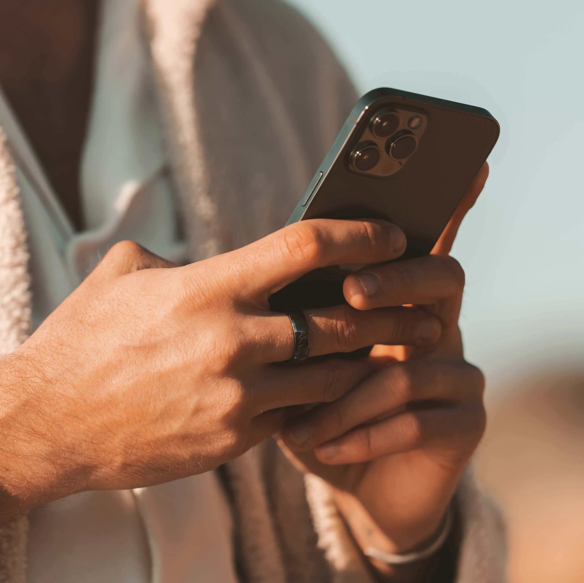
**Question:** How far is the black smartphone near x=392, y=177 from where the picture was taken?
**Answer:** 37.8 cm

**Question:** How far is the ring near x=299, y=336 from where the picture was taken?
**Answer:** 36.6 cm

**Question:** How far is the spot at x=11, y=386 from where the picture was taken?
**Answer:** 38.3 cm

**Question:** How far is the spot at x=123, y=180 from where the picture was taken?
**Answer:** 56.4 cm

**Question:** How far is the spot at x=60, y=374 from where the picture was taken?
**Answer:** 37.6 cm

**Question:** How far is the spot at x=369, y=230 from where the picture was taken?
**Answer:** 37.0 cm

